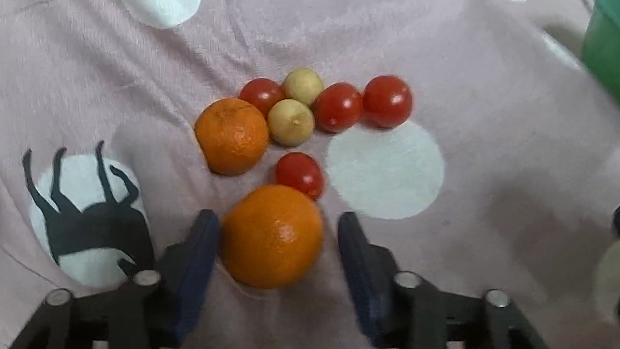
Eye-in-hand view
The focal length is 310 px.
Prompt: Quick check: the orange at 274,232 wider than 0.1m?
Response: no

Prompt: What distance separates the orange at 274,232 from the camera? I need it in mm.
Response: approximately 110mm

